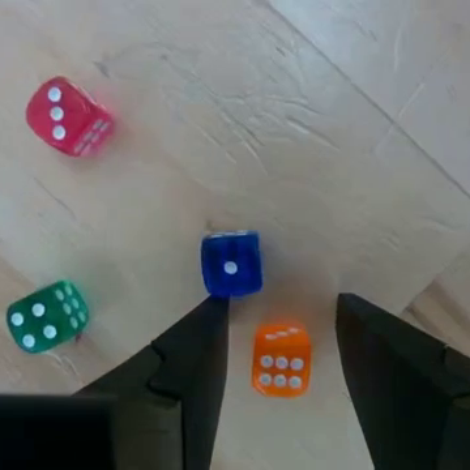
(1) If you slide a sheet of paper down over the printed photo from its top edge, which of the small blue plastic die at pixel (233, 269) or the red die at pixel (69, 122) gets hidden first? Answer in JSON.
Solution: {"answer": "the red die"}
(2) Looking at this photo, which side of the small blue plastic die at pixel (233, 269) holds the red die at pixel (69, 122), left or right? Answer in JSON.
Solution: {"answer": "left"}
(3) With columns numbered from the right edge, is the column shift that would bring the red die at pixel (69, 122) to the centre positive or negative? Answer in JSON.
Solution: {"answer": "negative"}
(4) Measuring distance in pixels from the image's bottom edge, which of the red die at pixel (69, 122) or the small blue plastic die at pixel (233, 269) is closer? Answer in JSON.
Solution: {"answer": "the small blue plastic die"}
